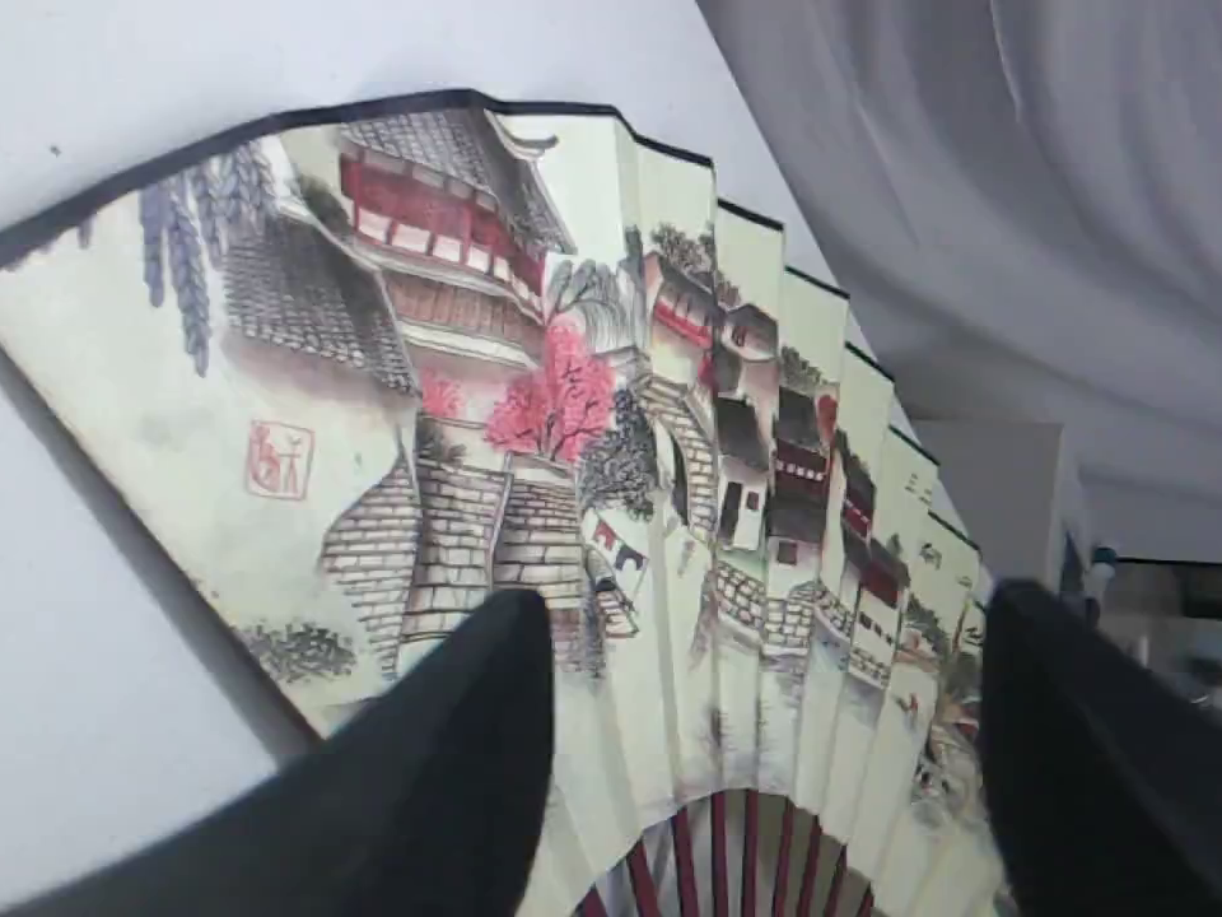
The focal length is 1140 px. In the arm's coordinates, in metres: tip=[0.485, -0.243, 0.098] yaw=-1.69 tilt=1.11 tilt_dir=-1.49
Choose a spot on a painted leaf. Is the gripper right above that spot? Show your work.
Painted leaf: pixel (441, 395)
Where the gripper would land: (16, 520)
Offset right in the image ≈ 0.096 m
Offset up in the image ≈ 0.004 m
Image right, in the arm's axes = (cos(yaw), sin(yaw)) = (cos(-1.69), sin(-1.69)) = (-0.119, -0.993)
Image up, in the arm's axes = (-sin(yaw), cos(yaw)) = (0.993, -0.119)
Move = offset right × image right + offset up × image up = 0.096 × (-0.119, -0.993) + 0.004 × (0.993, -0.119) = (-0.007, -0.096) m
Target = tip + move = (0.485, -0.243) + (-0.007, -0.096) = (0.478, -0.339) m
Length of the move = √((-0.007)² + (-0.096)²) = 0.096 m
Lined up (within 0.02 m)? 0.096 ≥ 0.02, so no
